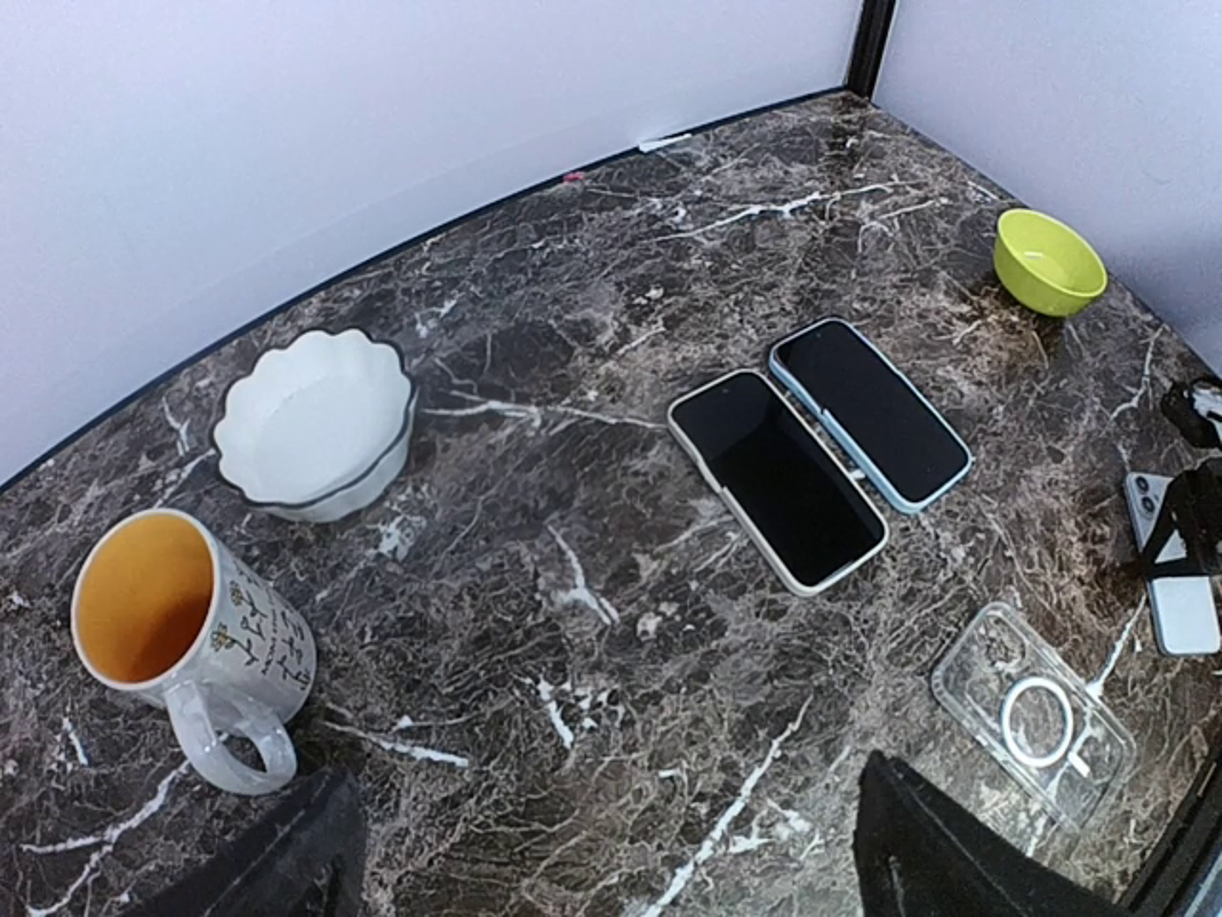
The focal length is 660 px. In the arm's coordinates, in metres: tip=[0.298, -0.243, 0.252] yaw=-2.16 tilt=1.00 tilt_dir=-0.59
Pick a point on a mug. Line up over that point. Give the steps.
Mug: pixel (163, 619)
Where the gripper would land: (608, 834)
Offset right in the picture ≈ -0.232 m
Offset up in the picture ≈ 0.083 m
Picture right, in the arm's axes = (cos(yaw), sin(yaw)) = (cos(-2.16), sin(-2.16)) = (-0.556, -0.831)
Picture up, in the arm's axes = (-sin(yaw), cos(yaw)) = (0.831, -0.556)
Move = offset right · picture right + offset up · picture up = -0.232 · (-0.556, -0.831) + 0.083 · (0.831, -0.556) = (0.198, 0.147) m
New position = tip + move = (0.298, -0.243) + (0.198, 0.147) = (0.496, -0.096) m
Length of the move = √(0.198² + 0.147²) = 0.247 m
Lined up before the move (within 0.02 m)? 0.247 ≥ 0.02, so no
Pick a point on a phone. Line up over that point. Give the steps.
Phone: pixel (753, 447)
Where the gripper would land: (608, 834)
Offset right in the picture ≈ 0.092 m
Offset up in the picture ≈ 0.220 m
Picture right, in the arm's axes = (cos(yaw), sin(yaw)) = (cos(-2.16), sin(-2.16)) = (-0.556, -0.831)
Picture up, in the arm's axes = (-sin(yaw), cos(yaw)) = (0.831, -0.556)
Move = offset right · picture right + offset up · picture up = 0.092 · (-0.556, -0.831) + 0.220 · (0.831, -0.556) = (0.132, -0.199) m
New position = tip + move = (0.298, -0.243) + (0.132, -0.199) = (0.430, -0.442) m
Length of the move = √(0.132² + (-0.199)²) = 0.239 m
Lined up before the move (within 0.02 m)? 0.239 ≥ 0.02, so no
